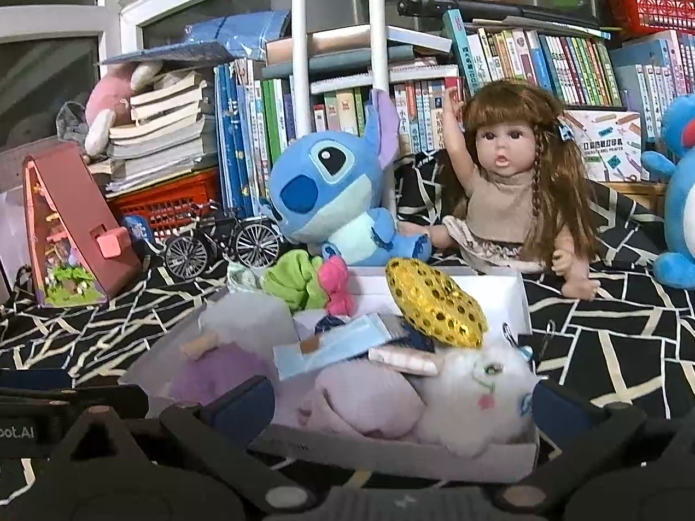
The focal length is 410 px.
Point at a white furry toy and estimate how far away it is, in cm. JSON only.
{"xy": [477, 403], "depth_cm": 21.4}
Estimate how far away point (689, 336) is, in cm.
30.1
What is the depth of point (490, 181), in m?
0.449
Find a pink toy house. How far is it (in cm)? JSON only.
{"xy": [82, 255], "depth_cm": 44.6}
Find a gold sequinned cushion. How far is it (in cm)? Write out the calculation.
Position in the image: (428, 297)
Edge pixels: (388, 263), (480, 345)
Apparent span = √((480 - 388)² + (345 - 263)²) = 123 px
True span ≈ 8.4 cm
Depth = focal length × true span / apparent span = 410 × 8.4 / 123 = 28.0 cm
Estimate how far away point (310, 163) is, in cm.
42.2
